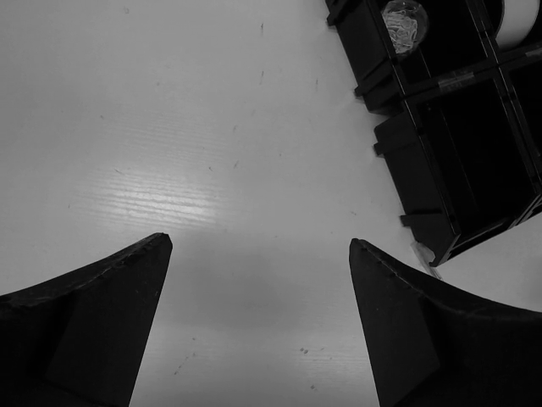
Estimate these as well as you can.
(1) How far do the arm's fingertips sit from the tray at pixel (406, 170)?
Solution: 26 centimetres
